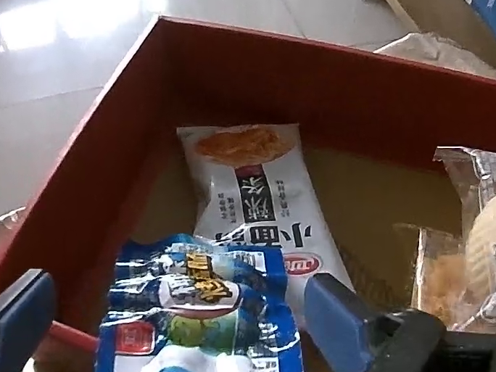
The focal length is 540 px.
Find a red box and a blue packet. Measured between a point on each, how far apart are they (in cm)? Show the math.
Red box: pixel (373, 119), depth ≈ 27.0 cm
Blue packet: pixel (199, 312), depth ≈ 17.4 cm
Difference across the image ≈ 11.8 cm
Depth difference = 27.0 − 17.4 = 9.6 cm
Straight-line distance = √(difference across the image² + depth difference²) = √(11.8² + 9.6²) = 15.2 cm
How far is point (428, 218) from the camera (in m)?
0.26
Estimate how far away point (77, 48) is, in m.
0.84
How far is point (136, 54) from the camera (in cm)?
26.2
